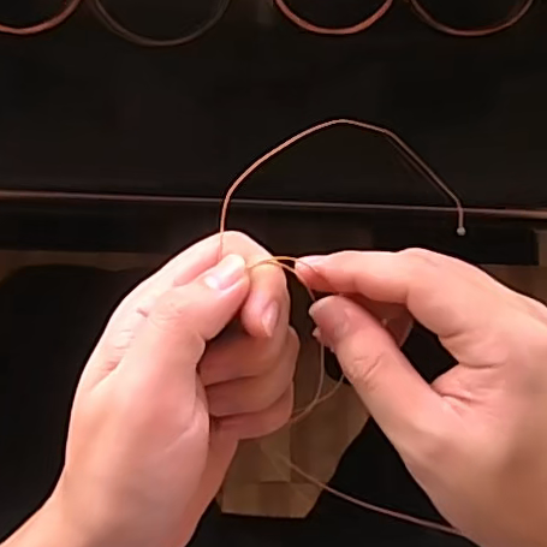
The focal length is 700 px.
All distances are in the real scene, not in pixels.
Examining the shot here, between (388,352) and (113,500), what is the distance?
97mm

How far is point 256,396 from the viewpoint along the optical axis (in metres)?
0.25

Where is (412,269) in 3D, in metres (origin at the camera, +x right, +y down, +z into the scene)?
(0.045, -0.002, 0.226)

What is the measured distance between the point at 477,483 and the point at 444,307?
0.06 metres

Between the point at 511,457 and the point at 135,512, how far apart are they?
116mm

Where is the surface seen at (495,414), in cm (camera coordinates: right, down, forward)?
(6.9, 4.3, 21.8)

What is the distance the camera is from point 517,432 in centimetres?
21.9

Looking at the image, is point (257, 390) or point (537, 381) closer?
point (537, 381)

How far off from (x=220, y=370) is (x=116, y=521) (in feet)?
0.18

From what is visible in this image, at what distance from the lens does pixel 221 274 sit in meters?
0.23

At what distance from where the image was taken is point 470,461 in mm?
222

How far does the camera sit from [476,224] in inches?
26.27

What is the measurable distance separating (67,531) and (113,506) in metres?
0.02

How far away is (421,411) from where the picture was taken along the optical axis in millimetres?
226

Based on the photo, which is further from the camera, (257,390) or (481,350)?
(257,390)

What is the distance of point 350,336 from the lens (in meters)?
0.24

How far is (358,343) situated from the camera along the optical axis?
234 mm

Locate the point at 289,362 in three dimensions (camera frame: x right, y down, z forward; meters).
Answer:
(0.006, 0.032, 0.259)

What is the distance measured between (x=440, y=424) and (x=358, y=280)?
52 mm

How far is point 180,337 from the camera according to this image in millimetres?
214
